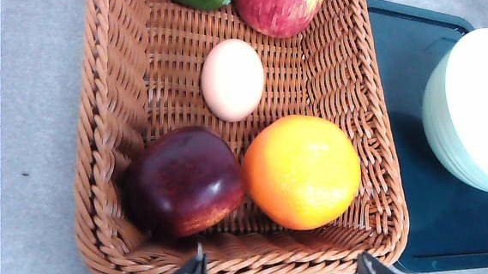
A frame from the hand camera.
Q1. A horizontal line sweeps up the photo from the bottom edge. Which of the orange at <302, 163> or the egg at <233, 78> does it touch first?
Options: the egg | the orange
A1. the orange

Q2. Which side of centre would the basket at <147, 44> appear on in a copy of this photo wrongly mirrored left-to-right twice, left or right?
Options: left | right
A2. left

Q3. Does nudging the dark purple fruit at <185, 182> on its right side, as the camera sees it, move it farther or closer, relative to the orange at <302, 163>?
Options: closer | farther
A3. farther

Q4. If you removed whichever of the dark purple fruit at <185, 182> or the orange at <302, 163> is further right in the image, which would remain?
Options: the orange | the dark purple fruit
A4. the dark purple fruit

